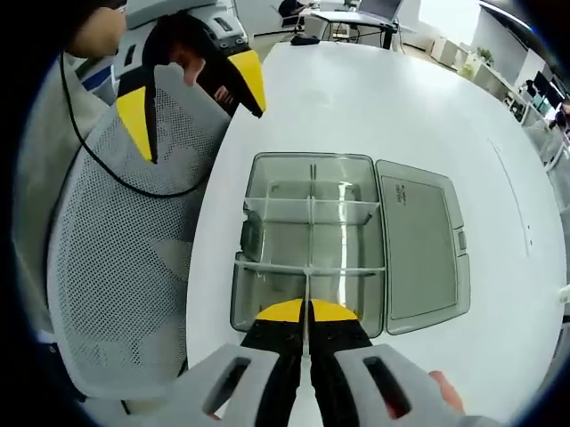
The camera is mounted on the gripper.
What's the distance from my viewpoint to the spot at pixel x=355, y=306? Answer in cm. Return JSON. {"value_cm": 15.9}
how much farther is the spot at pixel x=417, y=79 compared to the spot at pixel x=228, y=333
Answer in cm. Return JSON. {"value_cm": 17.3}
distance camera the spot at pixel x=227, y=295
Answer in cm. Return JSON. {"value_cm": 17.2}
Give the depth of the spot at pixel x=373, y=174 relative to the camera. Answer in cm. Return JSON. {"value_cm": 16.8}
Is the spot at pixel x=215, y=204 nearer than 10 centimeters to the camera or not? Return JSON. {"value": false}
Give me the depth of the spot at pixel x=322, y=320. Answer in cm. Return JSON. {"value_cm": 8.2}
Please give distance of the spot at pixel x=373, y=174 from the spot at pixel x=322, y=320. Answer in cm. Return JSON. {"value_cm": 13.9}
